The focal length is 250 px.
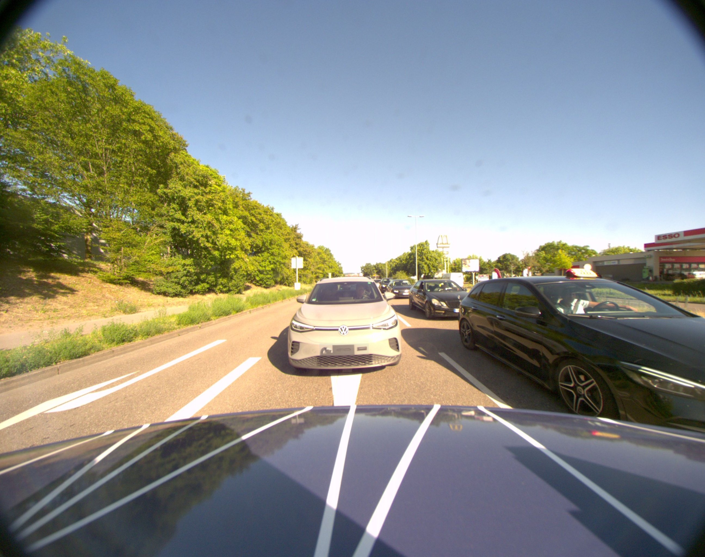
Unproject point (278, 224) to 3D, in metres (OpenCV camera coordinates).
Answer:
(-9.98, -7.47, 32.72)

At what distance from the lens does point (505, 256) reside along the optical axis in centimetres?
6417

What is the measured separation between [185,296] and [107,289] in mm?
3552

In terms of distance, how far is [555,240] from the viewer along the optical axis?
2661 inches

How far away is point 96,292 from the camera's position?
38.1 feet

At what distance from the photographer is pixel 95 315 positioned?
31.8 ft

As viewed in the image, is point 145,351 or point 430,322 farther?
point 430,322

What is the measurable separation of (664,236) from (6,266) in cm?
5258

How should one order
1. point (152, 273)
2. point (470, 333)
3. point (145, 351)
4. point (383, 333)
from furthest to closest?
point (152, 273)
point (145, 351)
point (470, 333)
point (383, 333)

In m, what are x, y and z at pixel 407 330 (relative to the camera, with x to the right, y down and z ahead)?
(1.72, 1.58, 7.88)

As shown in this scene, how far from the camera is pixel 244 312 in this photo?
12463 mm

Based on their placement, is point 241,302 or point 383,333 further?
point 241,302

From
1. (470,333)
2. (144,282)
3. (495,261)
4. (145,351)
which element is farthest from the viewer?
(495,261)

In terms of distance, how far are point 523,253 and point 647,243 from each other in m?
15.7

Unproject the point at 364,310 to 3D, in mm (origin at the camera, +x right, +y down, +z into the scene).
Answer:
(196, 543, 4578)

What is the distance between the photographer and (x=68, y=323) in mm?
8546

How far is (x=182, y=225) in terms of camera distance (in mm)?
14741

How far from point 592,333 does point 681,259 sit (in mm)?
53604

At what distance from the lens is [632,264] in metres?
37.3

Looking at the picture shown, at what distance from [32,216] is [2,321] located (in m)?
5.47

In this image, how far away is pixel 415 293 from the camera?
1127 centimetres

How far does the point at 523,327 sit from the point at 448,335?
13.2ft

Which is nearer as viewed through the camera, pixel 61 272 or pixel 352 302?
pixel 352 302
